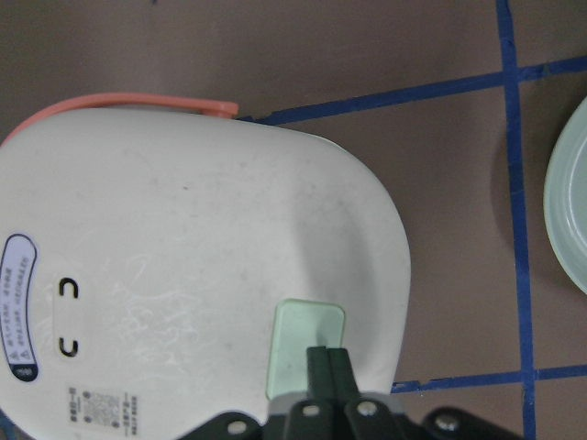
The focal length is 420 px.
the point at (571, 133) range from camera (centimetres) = 28.7
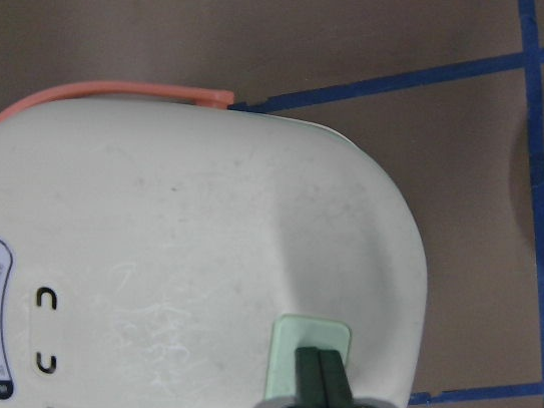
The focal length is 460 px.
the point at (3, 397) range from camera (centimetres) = 17.9
